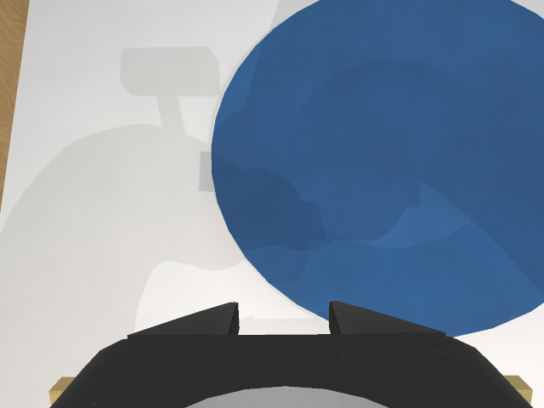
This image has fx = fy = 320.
How far is the plate at (x=392, y=160) from where the picture was taken? Roughly is fine. Don't use digits.
twenty-two centimetres
Camera-to-spot at pixel (x=50, y=365) range? Roughly is fine. Don't use digits.
twenty-four centimetres
Distance, the plate at (x=392, y=160) to the spot at pixel (x=190, y=81)? Roughly is fine. Don't use digits.
eighteen centimetres
Am I right that the spot at pixel (x=89, y=148) is closer to the camera than the spot at pixel (x=518, y=206), or not? Answer yes or no.
no
the depth at the spot at pixel (x=521, y=142)? Roughly is fine. Don't use digits.
twenty-one centimetres
Is it more than 60 centimetres from the camera to the spot at pixel (x=197, y=126)? Answer yes or no.
no
